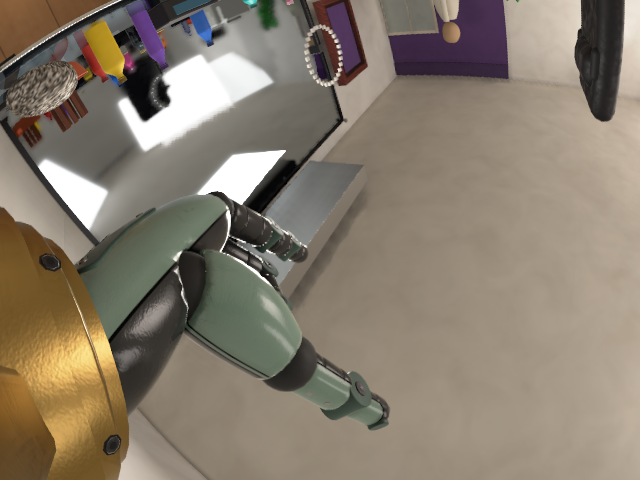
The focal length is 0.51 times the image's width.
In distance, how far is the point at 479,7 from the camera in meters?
3.25

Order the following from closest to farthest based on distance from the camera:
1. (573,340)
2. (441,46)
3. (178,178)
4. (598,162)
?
(573,340)
(178,178)
(598,162)
(441,46)

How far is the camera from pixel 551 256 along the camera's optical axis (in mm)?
1871

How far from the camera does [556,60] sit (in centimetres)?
316.9

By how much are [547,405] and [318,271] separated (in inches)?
70.95

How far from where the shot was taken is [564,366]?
1379 millimetres

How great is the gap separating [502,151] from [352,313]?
217.6 cm

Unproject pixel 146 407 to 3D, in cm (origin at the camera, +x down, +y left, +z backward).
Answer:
(125.4, 129.8, -197.5)

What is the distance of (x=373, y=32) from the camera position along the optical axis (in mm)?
3922

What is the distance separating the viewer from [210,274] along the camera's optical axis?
0.07 m

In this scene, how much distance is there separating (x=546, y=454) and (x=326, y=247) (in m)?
2.10

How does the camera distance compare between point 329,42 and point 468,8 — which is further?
point 468,8

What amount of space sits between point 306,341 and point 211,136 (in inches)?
89.63

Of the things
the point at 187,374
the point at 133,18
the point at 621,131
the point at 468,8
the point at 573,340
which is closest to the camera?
the point at 133,18

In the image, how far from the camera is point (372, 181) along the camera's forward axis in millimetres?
2997

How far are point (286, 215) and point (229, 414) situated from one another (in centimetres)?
149.7

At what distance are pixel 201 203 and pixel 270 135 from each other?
2659 millimetres

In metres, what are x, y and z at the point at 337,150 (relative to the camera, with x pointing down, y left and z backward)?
(-1.008, -0.197, -3.574)

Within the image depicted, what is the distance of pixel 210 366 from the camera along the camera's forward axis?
210.6 cm

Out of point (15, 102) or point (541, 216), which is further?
point (541, 216)

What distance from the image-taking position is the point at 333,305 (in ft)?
7.17

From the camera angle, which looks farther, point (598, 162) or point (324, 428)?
point (598, 162)

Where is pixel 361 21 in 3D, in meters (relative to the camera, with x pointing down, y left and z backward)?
(-2.891, -0.549, -3.618)
